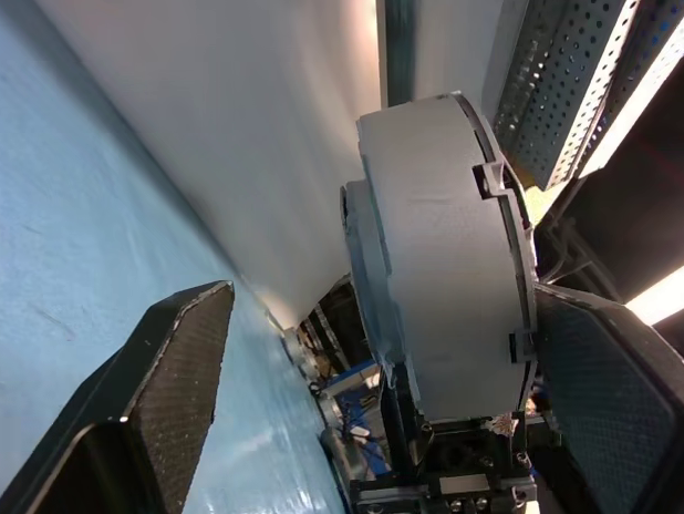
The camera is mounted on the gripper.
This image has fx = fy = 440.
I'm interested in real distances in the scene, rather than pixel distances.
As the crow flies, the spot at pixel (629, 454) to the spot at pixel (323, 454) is 91 cm.
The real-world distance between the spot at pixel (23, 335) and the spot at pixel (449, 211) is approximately 24 cm.
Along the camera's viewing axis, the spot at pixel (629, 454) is 7 cm out.
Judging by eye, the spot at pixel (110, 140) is 56 cm from the camera.
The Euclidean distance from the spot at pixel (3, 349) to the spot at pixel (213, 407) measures 18 cm.
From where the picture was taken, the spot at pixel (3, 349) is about 20 cm away.
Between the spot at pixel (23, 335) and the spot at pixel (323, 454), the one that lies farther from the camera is the spot at pixel (323, 454).
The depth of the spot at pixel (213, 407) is 9 cm.
